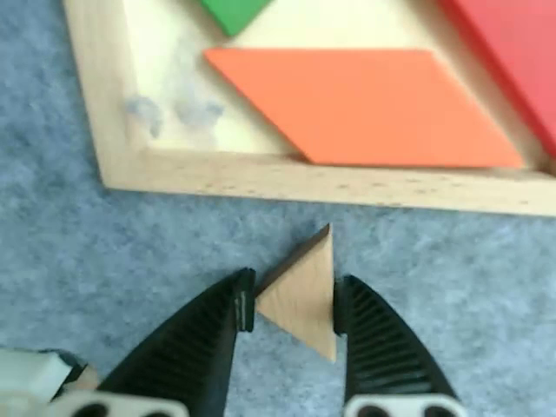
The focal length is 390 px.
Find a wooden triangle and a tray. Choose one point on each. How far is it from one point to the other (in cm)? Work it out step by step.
Wooden triangle: pixel (310, 304), depth ~ 10.6 cm
Tray: pixel (260, 175), depth ~ 8.6 cm
Gap in the image plane ~ 3.6 cm
Depth gap = 10.6 - 8.6 = 2.0 cm
Distance = sqrt(gap in the image plane**2 + depth gap**2) = sqrt(3.6**2 + 2.0**2) = 4.1 cm
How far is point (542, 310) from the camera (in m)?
0.106
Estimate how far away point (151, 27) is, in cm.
7.9
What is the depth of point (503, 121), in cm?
8.3
